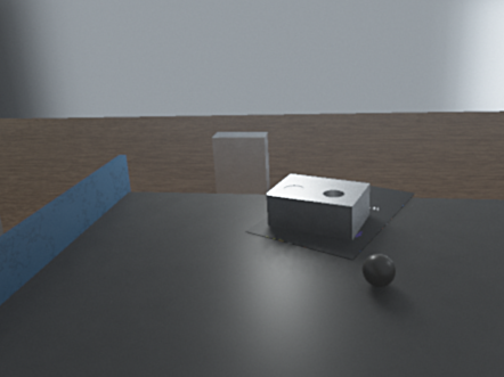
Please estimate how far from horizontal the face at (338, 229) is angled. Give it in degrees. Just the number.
90

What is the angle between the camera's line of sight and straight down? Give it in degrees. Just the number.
69

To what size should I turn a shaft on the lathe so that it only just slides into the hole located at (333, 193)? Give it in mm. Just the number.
49

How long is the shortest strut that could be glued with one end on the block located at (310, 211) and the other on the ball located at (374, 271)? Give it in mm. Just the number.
140

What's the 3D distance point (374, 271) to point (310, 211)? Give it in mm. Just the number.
246

